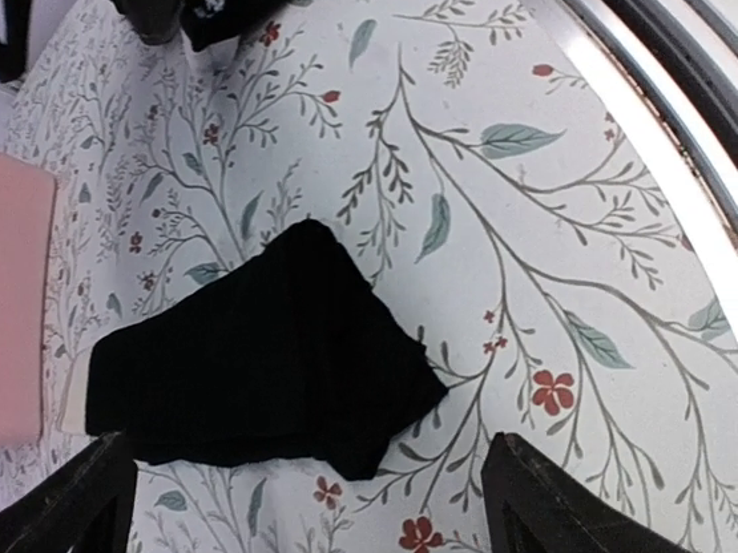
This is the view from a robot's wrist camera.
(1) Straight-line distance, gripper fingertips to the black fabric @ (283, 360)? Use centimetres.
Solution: Roughly 9.3 centimetres.
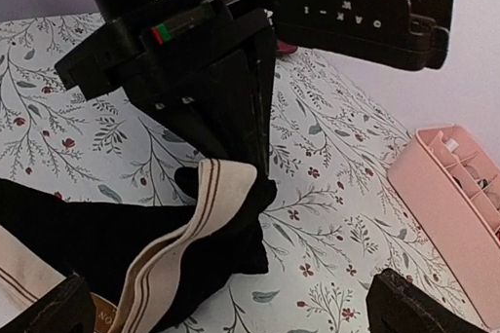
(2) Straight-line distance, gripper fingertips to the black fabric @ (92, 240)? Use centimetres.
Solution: Roughly 16.5 centimetres.
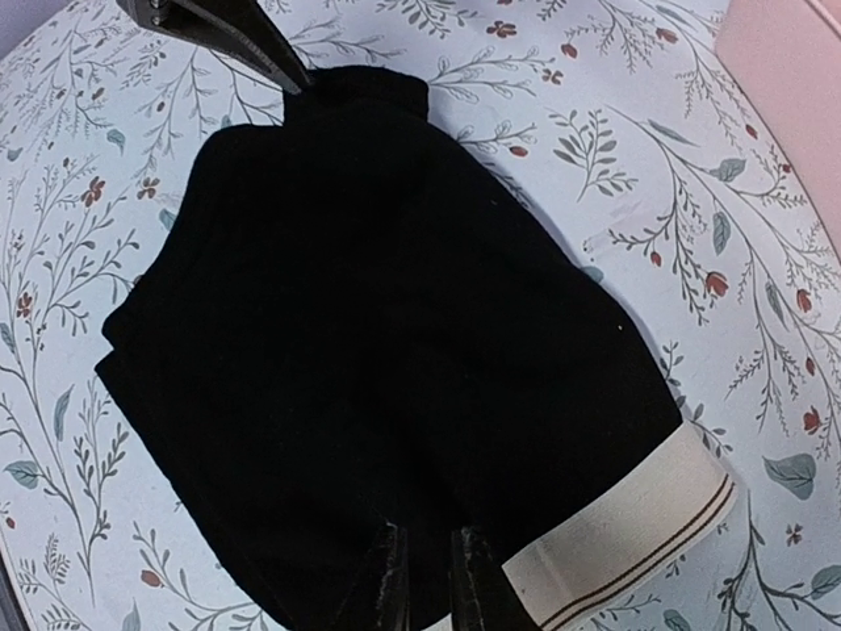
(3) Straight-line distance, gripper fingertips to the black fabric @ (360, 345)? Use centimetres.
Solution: Roughly 7.8 centimetres.
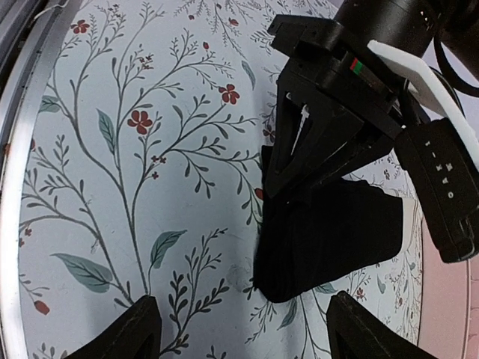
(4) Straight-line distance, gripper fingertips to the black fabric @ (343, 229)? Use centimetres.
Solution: Roughly 14.6 centimetres.
